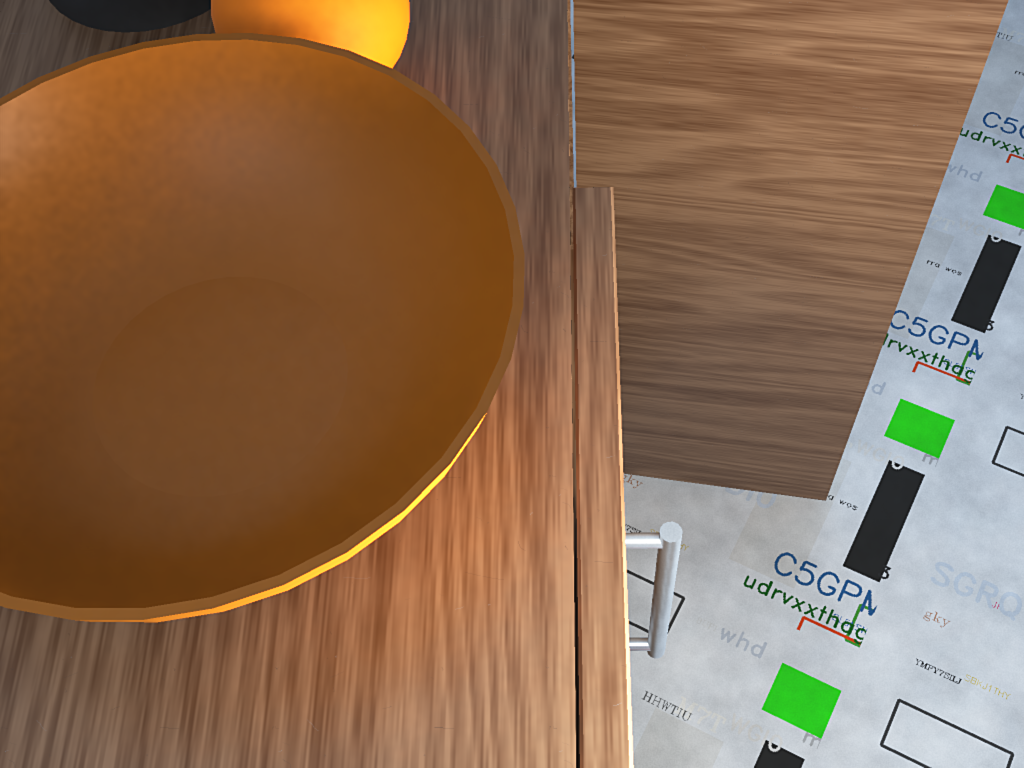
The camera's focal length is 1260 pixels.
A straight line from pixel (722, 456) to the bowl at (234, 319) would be 65.3 cm long.
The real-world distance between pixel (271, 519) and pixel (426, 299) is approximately 8.2 cm.
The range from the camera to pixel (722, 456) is 100.1 cm.
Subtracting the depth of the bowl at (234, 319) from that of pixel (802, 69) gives 23.3 cm.
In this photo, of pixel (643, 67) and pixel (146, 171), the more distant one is pixel (643, 67).
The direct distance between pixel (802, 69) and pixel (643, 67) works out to 8.1 cm.
